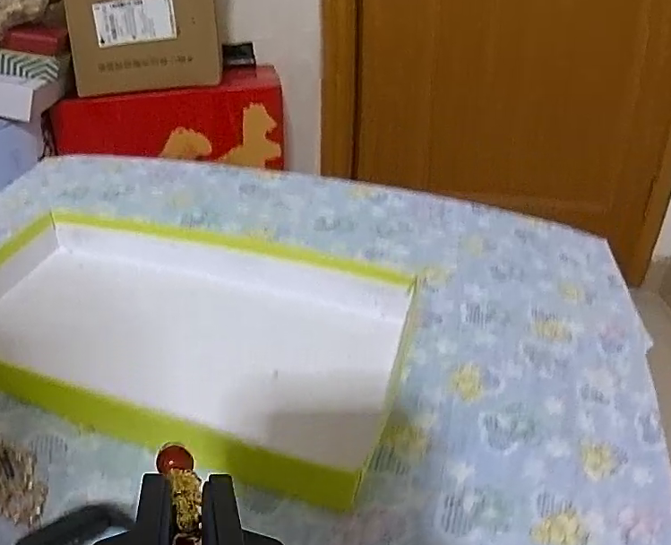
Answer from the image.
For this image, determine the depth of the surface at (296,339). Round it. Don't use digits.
thirty-two centimetres

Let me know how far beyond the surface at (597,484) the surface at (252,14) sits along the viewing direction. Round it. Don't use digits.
seventy centimetres

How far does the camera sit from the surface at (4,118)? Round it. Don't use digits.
seventy-three centimetres

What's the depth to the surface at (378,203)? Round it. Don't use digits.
forty-nine centimetres

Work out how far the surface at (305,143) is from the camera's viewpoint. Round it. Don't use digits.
one hundred twelve centimetres

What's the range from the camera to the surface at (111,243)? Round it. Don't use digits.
thirty-eight centimetres

